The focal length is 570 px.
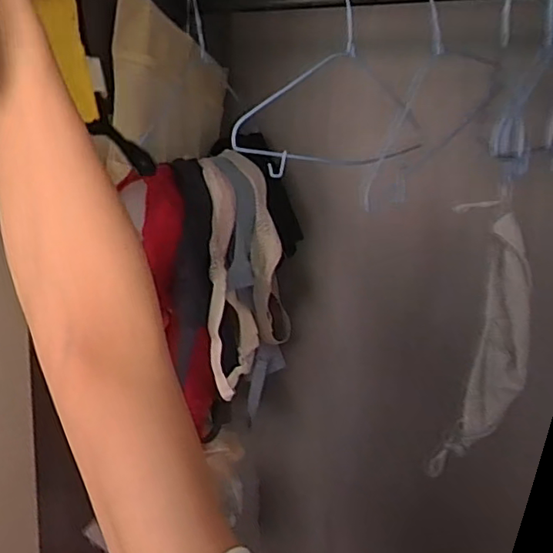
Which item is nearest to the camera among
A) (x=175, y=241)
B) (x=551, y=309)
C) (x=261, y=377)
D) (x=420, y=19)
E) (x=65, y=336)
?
(x=65, y=336)

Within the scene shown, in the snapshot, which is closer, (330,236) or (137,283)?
(137,283)

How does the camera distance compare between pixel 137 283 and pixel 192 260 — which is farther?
pixel 192 260

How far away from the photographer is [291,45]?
0.926m

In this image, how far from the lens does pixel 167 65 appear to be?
2.173 feet

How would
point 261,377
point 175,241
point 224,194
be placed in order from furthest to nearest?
point 261,377, point 224,194, point 175,241

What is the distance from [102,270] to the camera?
333 mm

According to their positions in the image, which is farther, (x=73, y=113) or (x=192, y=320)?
(x=192, y=320)

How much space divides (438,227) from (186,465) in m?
0.653

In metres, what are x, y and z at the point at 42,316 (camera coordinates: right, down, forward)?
(-0.139, 0.024, 0.340)

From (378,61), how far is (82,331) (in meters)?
0.713

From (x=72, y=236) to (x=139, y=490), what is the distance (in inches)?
5.81

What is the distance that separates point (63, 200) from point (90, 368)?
100 millimetres

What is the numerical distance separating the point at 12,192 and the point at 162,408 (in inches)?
6.37

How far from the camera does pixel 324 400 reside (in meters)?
1.004

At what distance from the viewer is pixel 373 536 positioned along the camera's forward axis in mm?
1022

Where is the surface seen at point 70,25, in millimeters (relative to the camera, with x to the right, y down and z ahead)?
(-167, -204, 464)

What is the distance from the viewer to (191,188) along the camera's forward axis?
2.013ft

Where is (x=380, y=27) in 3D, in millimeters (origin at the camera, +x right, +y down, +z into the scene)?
(154, -369, 847)

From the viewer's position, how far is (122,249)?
340mm

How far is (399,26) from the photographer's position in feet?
2.604

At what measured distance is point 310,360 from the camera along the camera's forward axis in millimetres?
989

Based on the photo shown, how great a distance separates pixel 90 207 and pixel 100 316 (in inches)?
2.59
